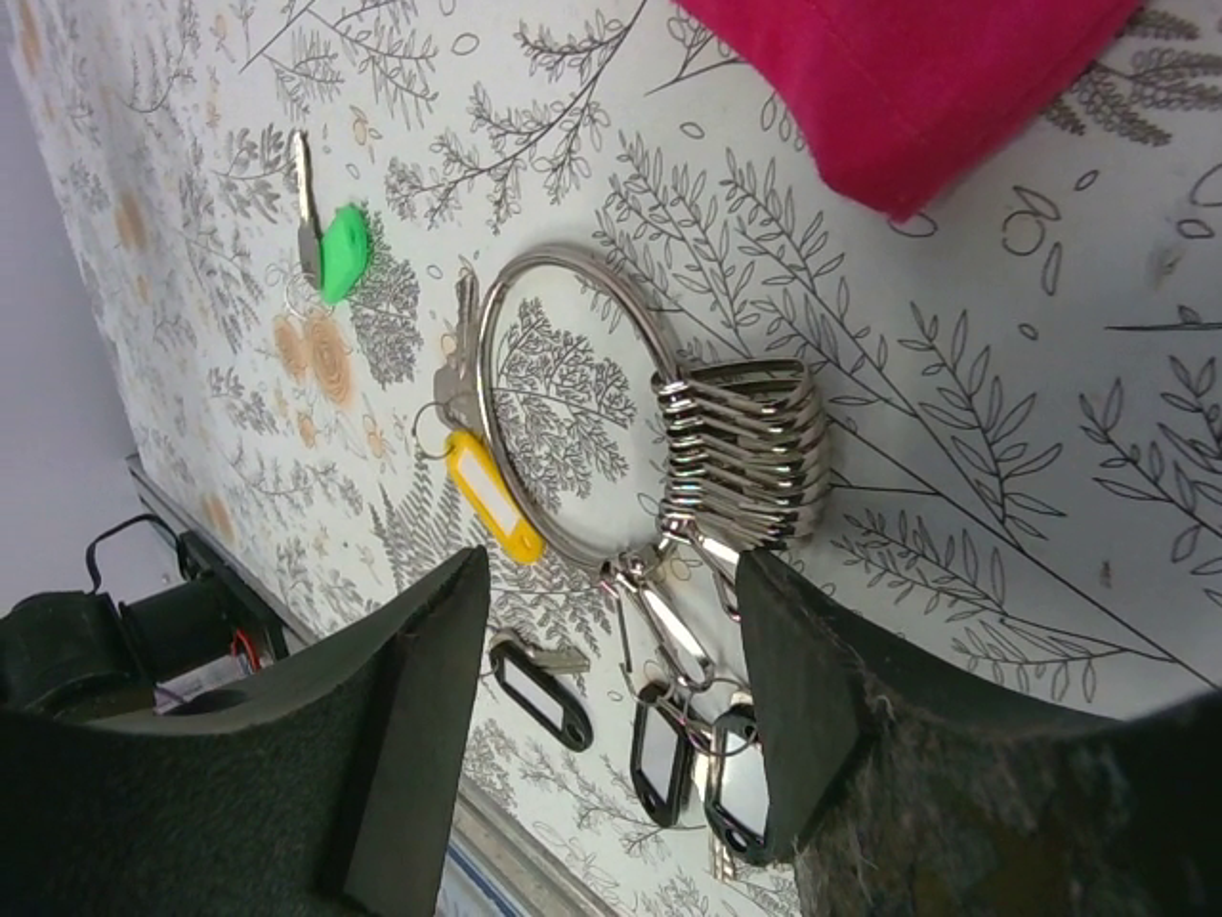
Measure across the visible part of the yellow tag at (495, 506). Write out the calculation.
Physical span ≈ 4.7 cm
Opposite edges: (451, 436), (530, 562)
Span in the image = √((530 - 451)² + (562 - 436)²) = 149 px
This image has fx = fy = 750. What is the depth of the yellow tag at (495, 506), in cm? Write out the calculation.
Depth = focal length · physical span / span in the image = 750 · 4.7 / 149 = 23.7 cm
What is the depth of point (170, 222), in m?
0.401
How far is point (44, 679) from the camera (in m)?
0.452
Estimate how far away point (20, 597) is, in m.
0.740
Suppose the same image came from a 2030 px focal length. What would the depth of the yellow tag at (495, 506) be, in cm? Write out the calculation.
Depth = focal length · physical span / span in the image = 2030 · 4.7 / 149 = 64.0 cm
